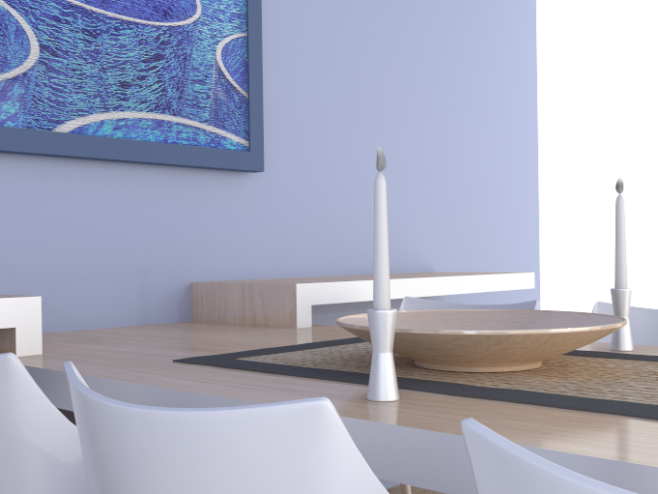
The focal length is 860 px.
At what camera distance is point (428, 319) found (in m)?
1.72

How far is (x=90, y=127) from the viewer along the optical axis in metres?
2.32

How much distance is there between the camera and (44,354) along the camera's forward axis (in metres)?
1.77

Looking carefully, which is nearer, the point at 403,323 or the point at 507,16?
the point at 403,323

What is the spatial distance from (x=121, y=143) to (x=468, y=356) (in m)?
1.39

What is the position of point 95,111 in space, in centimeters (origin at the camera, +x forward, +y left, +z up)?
(233, 64, 37)

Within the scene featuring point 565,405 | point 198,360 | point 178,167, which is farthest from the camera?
point 178,167

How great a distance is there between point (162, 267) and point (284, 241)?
526mm

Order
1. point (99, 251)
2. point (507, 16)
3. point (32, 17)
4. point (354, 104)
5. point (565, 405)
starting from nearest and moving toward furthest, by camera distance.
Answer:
point (565, 405)
point (32, 17)
point (99, 251)
point (354, 104)
point (507, 16)

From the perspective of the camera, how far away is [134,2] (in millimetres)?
2436

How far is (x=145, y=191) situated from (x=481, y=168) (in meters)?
1.84

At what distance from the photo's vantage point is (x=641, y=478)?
0.80m

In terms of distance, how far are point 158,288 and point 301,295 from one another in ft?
1.58

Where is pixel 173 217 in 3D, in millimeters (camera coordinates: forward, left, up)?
(2607, 476, 92)

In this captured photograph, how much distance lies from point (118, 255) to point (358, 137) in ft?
3.83

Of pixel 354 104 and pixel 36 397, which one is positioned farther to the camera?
pixel 354 104

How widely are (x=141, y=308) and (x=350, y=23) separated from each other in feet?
4.61

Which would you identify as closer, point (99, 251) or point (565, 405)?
point (565, 405)

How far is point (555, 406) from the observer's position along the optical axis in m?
1.10

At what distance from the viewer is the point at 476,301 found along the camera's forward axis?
151 inches

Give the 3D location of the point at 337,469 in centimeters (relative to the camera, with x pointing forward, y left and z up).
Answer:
(76, -1, -20)

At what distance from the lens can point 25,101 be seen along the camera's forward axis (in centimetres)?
218

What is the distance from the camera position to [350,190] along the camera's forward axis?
322cm
